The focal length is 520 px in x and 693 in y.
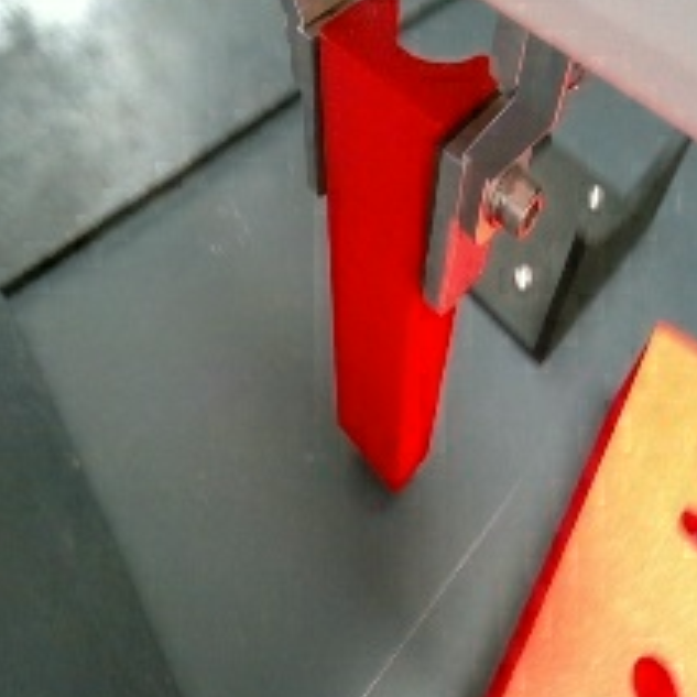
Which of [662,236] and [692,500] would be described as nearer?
[692,500]

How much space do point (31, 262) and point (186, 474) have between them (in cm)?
14.1

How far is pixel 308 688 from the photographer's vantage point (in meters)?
0.213

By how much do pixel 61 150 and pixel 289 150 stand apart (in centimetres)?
14.1

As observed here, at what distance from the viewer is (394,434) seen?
198 millimetres

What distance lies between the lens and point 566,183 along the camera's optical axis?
33.3 centimetres

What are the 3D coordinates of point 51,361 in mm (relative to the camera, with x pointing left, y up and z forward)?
(162, -5, 282)

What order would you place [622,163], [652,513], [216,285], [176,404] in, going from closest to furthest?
[652,513] → [176,404] → [216,285] → [622,163]

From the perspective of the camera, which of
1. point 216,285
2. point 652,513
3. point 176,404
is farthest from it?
point 216,285

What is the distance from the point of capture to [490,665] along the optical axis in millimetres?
217

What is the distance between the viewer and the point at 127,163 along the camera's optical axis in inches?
12.61

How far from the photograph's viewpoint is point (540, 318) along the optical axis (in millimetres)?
286

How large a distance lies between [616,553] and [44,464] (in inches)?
9.41

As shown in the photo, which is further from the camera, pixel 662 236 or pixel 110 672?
pixel 662 236

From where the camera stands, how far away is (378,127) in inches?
5.04

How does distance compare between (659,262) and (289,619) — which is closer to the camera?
(289,619)

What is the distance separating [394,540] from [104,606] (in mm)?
123

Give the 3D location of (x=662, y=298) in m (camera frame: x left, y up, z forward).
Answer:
(-0.186, 0.022, 0.301)

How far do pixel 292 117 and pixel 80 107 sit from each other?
0.138 m

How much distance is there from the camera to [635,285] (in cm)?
30.5

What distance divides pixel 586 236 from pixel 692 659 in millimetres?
126

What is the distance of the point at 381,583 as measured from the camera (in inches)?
9.12

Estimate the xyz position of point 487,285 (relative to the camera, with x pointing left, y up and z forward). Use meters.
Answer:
(-0.080, 0.027, 0.296)
